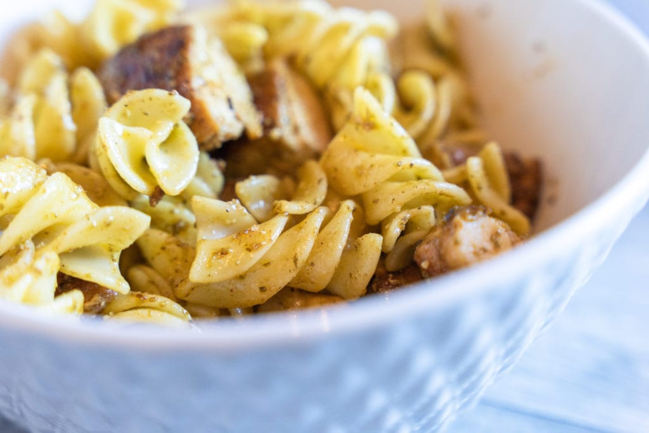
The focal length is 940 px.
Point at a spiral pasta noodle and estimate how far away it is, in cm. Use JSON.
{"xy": [280, 250], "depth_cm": 19.0}
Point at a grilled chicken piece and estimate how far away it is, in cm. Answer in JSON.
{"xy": [190, 80], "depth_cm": 21.1}
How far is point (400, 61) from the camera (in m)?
0.27
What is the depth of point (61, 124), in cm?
21.3
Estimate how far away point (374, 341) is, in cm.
14.0
